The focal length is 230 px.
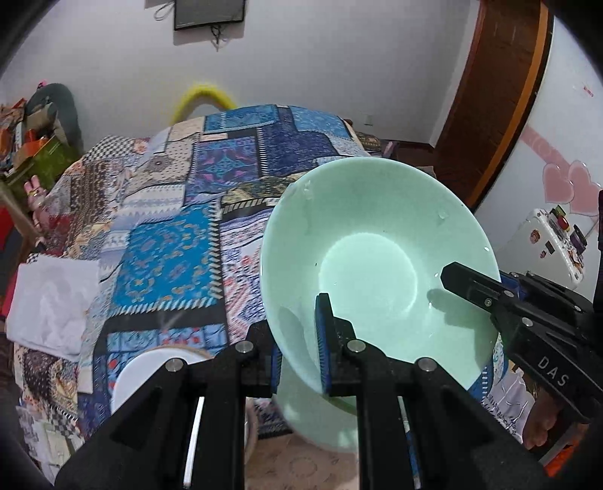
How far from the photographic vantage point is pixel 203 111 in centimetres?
120.4

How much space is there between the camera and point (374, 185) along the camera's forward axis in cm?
14.0

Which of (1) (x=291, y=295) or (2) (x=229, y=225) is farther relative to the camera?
(2) (x=229, y=225)

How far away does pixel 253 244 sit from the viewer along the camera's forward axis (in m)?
0.343

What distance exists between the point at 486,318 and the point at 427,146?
8.286ft

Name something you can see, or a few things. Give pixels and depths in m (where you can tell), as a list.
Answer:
- pale green bowl (377, 264): 0.150 m
- white cloth (52, 297)
- white plate (150, 372)

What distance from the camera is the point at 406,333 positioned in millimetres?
132

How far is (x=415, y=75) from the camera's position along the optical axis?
1369 mm

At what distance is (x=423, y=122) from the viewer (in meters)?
1.805

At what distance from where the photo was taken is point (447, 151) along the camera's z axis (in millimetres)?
1803

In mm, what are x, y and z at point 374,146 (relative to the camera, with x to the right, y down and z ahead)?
(490, -657, 1425)

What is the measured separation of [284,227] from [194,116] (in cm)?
151.3

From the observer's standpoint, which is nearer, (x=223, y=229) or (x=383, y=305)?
(x=383, y=305)

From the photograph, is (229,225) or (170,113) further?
(170,113)

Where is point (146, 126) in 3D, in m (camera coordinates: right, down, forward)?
(-1.015, -0.761, 1.116)

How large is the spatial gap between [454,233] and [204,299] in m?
0.295

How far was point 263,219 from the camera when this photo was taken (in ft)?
1.194

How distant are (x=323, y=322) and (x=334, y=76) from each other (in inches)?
67.01
